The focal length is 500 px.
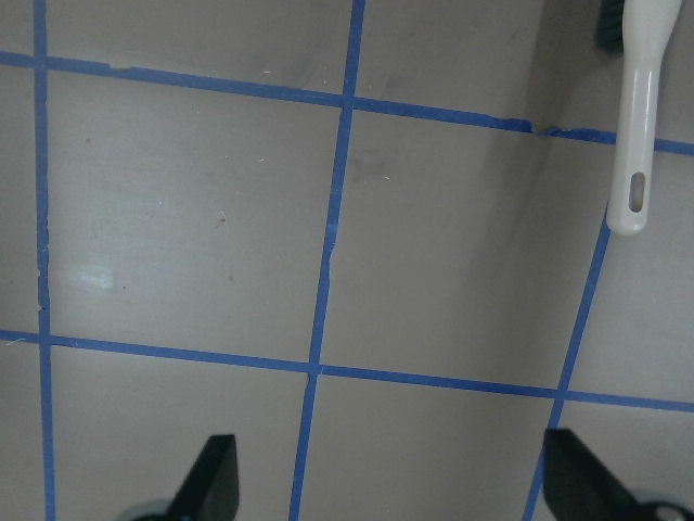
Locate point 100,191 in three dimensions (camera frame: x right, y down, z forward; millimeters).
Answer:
(-209, -60, 423)

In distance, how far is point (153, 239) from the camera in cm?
43.5

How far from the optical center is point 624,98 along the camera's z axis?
350 millimetres

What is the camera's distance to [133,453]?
1.618 ft

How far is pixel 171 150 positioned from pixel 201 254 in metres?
0.091

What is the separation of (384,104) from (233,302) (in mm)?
215

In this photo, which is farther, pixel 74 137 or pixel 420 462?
pixel 420 462

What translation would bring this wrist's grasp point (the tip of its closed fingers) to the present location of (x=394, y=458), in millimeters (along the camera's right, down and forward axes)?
(33, 137, 341)

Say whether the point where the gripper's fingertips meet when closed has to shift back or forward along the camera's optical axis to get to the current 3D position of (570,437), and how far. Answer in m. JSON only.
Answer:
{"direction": "back", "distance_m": 0.023}

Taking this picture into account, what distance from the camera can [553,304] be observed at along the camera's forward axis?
46.0 cm

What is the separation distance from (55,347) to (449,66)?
1.394 ft

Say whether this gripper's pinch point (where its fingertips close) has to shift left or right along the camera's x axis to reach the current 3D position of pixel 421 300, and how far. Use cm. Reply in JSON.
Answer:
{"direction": "right", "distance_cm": 5.4}

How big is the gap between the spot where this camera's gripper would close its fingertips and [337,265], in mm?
291

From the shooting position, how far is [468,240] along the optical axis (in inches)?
17.38

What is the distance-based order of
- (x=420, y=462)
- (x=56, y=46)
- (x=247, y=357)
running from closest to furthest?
(x=56, y=46) < (x=247, y=357) < (x=420, y=462)

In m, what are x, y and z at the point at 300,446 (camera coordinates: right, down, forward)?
(-0.047, 0.181, 0.495)

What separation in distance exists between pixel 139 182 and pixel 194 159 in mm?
52

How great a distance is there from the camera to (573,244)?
44.4 centimetres

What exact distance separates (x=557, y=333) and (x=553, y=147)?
0.561 feet

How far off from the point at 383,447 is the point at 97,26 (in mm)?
445

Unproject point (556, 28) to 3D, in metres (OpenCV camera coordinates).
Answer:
(0.165, -0.185, 0.396)

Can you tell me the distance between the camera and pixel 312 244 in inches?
17.30

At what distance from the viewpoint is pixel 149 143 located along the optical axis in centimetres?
41.3

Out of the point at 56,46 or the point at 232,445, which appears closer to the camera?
the point at 232,445

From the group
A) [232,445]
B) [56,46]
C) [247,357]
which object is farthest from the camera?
[247,357]

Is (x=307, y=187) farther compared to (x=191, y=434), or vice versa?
(x=191, y=434)

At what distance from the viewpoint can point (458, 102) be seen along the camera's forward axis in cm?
41.0
